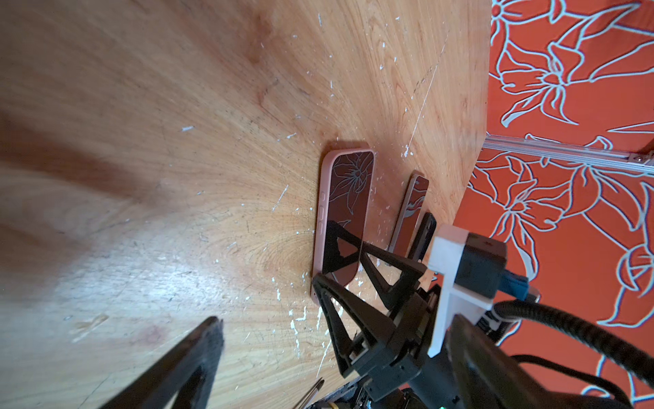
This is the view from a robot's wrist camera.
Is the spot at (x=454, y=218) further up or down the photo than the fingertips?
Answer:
up
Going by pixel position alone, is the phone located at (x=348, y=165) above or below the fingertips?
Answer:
above
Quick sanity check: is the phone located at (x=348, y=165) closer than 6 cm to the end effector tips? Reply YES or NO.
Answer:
NO
